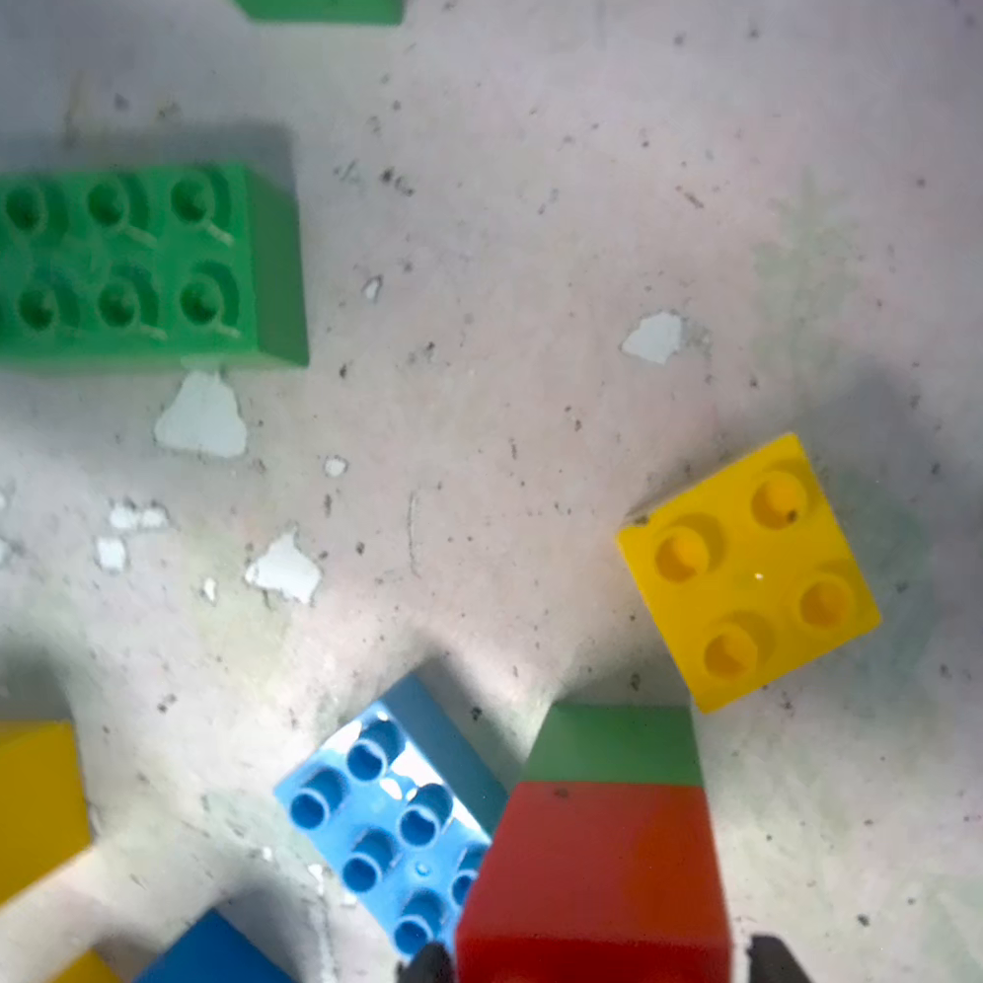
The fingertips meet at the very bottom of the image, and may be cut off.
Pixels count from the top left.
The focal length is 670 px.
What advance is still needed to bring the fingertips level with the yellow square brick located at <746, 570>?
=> 1.3 inches
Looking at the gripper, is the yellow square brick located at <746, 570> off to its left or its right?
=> right
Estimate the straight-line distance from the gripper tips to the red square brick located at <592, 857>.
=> 0.7 inches
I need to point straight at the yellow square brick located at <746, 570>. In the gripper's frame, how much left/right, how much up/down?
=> 1.0 inches to the right and 1.7 inches up
